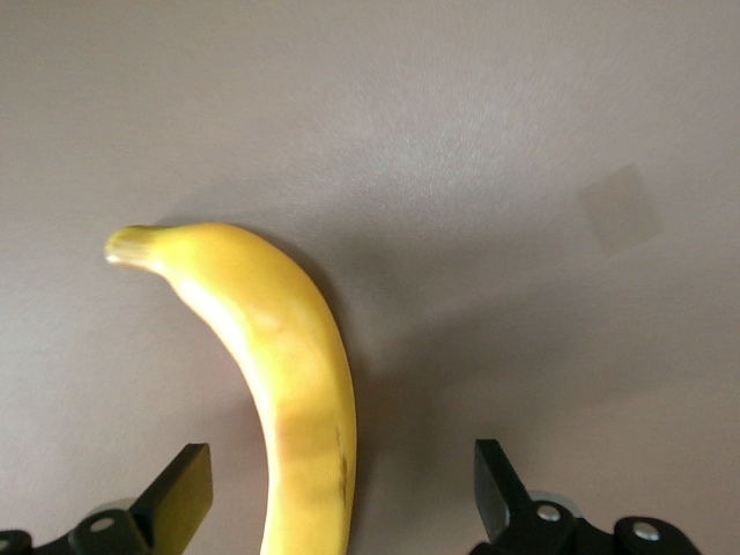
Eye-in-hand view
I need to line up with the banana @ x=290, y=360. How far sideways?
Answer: 2.0 centimetres to the left.
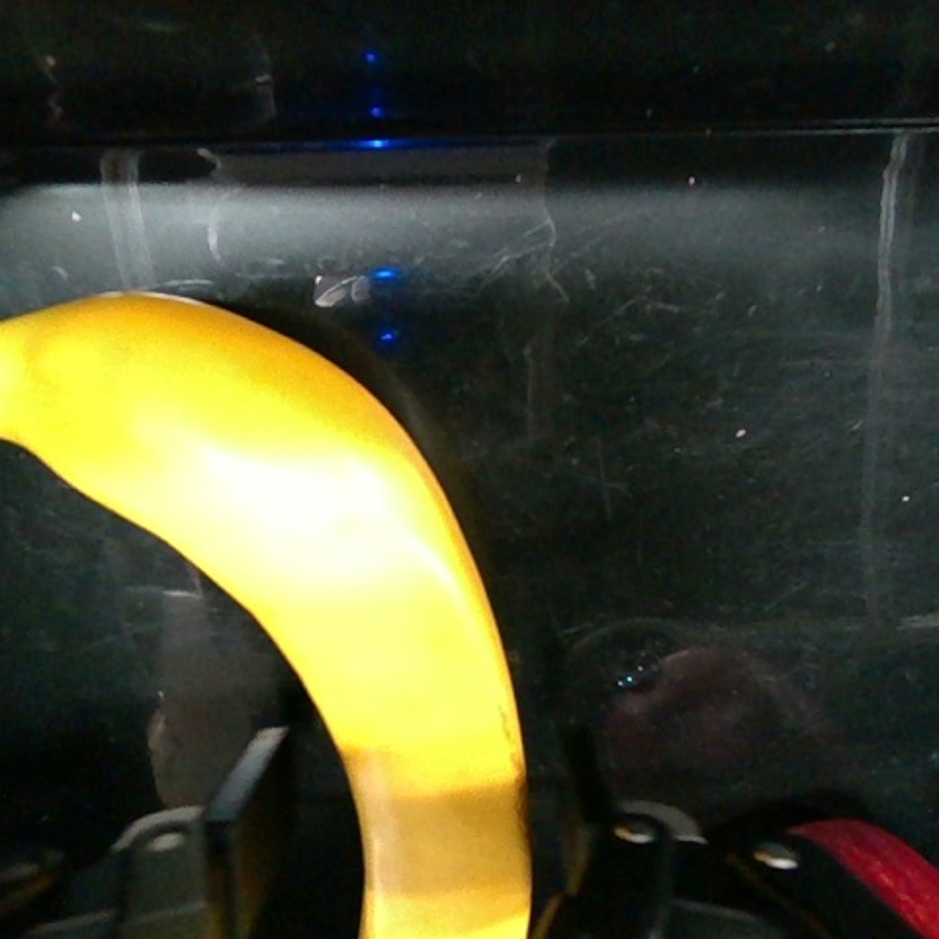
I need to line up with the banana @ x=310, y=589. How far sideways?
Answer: 1.5 centimetres to the left.
